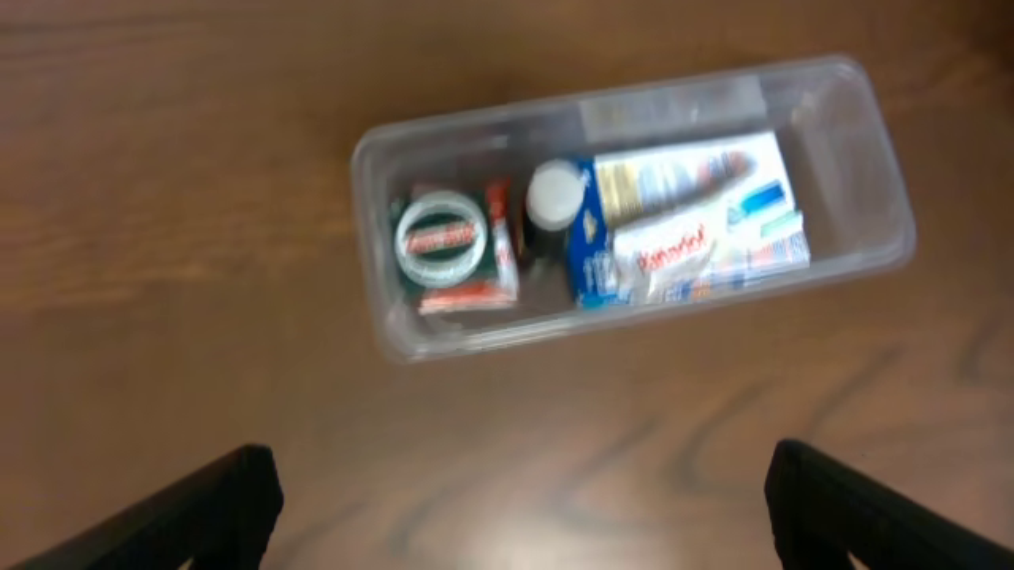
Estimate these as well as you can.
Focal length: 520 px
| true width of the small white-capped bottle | 3 centimetres |
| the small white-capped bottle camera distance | 29 centimetres |
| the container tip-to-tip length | 33 centimetres |
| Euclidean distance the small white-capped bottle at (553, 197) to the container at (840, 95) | 21 centimetres |
